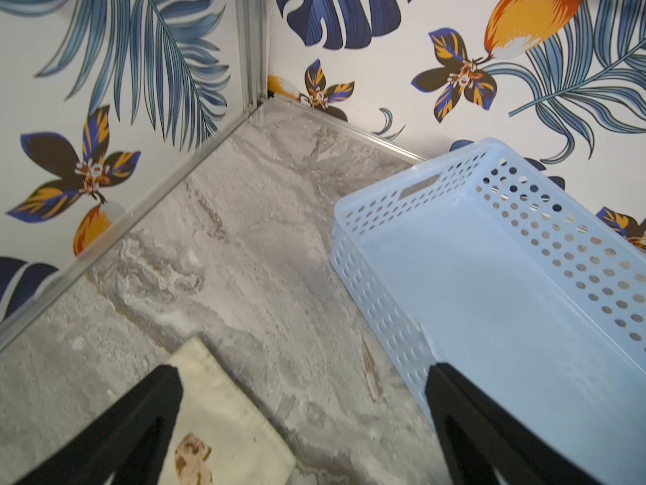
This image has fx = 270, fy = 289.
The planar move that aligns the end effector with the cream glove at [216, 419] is 7 centimeters to the left and 13 centimeters down.
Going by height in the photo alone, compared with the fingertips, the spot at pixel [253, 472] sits lower.
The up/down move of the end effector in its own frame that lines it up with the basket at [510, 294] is 12 centimeters down.
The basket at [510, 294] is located 33 centimeters from the end effector's fingertips.
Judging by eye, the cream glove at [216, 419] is 21 centimeters from the camera.
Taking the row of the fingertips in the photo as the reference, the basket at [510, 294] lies above it.
